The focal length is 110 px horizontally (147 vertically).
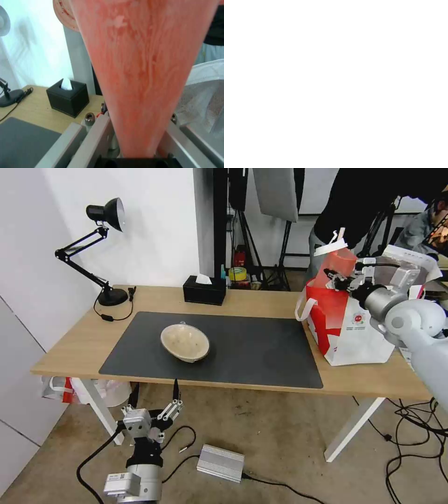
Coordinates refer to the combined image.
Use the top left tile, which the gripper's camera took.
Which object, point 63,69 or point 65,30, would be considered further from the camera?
point 63,69

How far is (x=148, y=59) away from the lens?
0.047 meters

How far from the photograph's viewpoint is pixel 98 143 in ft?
0.224

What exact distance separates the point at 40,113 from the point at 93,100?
0.308 meters

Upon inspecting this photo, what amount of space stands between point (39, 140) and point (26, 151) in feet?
0.175

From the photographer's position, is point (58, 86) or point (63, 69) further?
point (63, 69)

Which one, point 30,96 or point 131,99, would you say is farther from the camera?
point 30,96

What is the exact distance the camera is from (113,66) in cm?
5.0

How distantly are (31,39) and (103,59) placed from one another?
37.57 inches

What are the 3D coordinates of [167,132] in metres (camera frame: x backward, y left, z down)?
(-0.073, -0.036, 0.024)

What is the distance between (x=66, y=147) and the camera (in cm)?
6.7

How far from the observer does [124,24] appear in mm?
45

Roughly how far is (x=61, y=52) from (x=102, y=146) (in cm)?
74.1

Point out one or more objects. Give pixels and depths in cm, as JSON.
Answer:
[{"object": "cup", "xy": [144, 70], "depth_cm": 4.8}]

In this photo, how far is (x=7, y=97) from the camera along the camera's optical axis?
0.786m

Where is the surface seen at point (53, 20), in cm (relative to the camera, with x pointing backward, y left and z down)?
(-65.9, 34.7, -27.6)

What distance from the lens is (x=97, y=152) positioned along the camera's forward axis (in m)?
0.068

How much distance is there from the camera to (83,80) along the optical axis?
845mm
